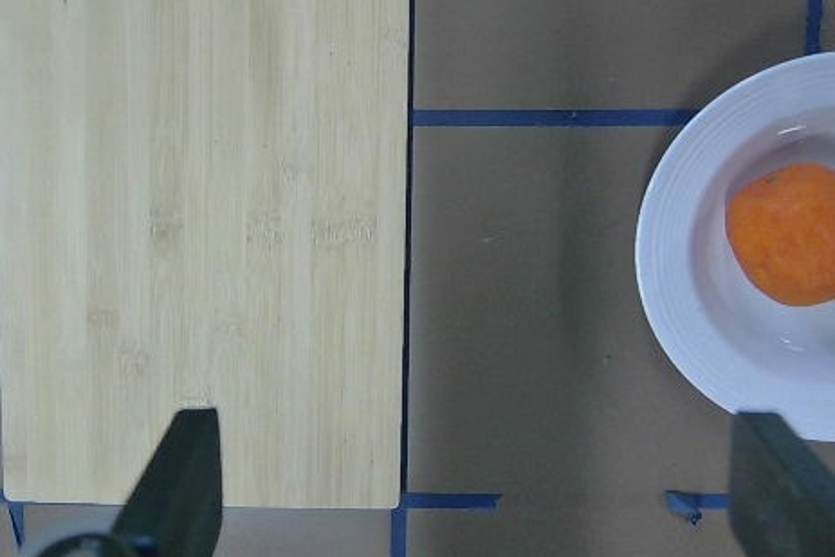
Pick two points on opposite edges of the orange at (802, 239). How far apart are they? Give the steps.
True size ≈ 7.5 cm
Edge pixels: (770, 174), (832, 298)
Size in the image = sqrt((832 - 770)^2 + (298 - 174)^2) = 139 px
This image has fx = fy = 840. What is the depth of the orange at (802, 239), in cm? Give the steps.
Depth = focal length * true size / size in the image = 840 * 7.5 / 139 = 45.3 cm
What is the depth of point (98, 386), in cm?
51.1
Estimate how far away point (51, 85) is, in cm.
49.4
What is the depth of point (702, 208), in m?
0.48
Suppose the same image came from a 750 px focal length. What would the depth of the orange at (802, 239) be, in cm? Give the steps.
Depth = focal length * true size / size in the image = 750 * 7.5 / 139 = 40.5 cm
